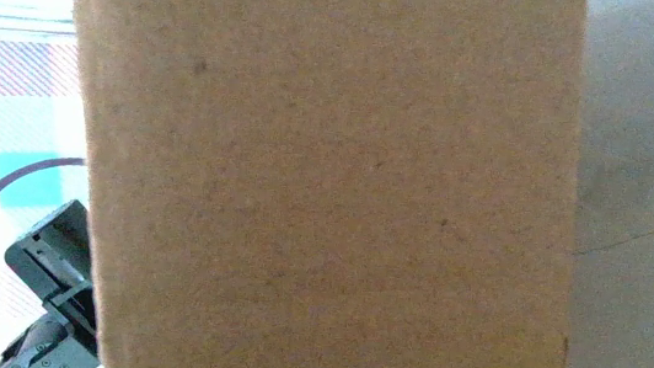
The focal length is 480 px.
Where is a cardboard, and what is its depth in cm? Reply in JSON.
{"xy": [332, 133], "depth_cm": 5.1}
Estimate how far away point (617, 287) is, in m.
0.120
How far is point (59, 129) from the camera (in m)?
0.780
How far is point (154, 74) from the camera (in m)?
0.049
